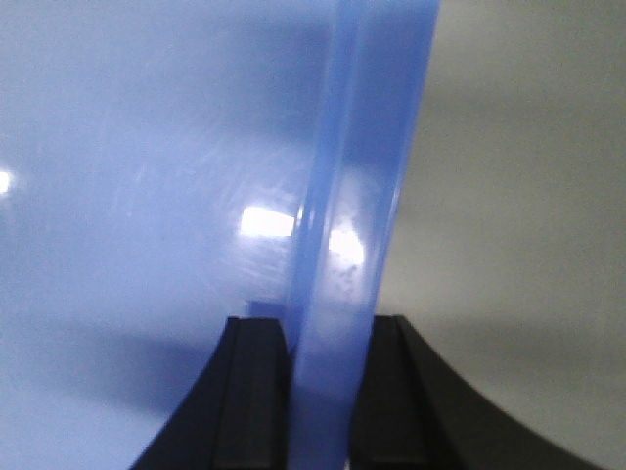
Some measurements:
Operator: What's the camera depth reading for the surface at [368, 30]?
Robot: 0.093 m.
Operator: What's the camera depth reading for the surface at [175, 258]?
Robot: 0.155 m.
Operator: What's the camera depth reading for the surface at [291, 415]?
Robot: 0.094 m.
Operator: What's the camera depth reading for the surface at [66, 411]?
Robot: 0.158 m.
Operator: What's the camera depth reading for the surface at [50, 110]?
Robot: 0.152 m.
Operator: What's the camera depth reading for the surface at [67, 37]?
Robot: 0.150 m.
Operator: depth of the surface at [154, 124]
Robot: 0.153 m.
